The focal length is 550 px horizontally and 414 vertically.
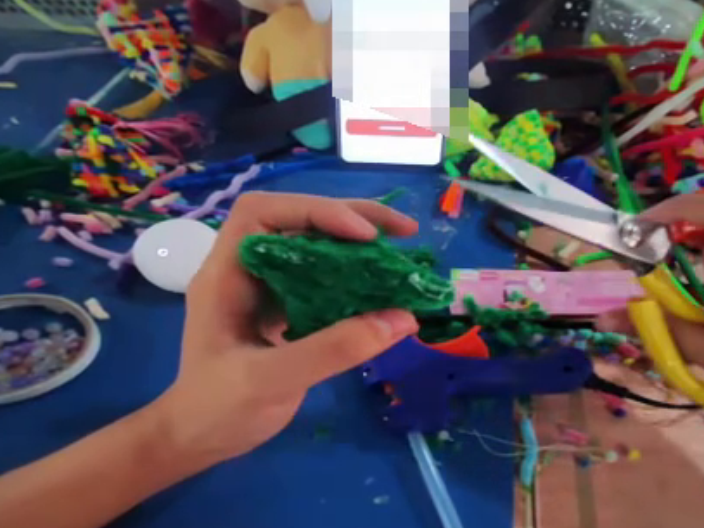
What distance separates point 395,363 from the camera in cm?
26.6

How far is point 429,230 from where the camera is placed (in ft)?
1.205

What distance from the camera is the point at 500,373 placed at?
25.1cm

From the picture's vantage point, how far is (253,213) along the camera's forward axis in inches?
6.77

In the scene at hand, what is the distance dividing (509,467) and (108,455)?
0.168m

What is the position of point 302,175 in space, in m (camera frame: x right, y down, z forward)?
(-0.034, -0.081, 0.413)

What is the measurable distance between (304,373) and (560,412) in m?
0.168

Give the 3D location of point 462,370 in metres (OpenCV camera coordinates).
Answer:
(0.053, 0.067, 0.254)

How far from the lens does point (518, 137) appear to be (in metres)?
0.375

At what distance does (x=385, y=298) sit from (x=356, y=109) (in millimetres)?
291

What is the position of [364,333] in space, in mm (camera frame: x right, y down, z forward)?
(4, 28, 162)

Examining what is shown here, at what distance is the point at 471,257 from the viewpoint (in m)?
0.346

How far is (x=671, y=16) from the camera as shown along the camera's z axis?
38.6cm

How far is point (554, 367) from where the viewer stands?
0.830 feet

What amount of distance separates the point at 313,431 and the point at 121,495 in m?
0.090

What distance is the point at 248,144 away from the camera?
462mm
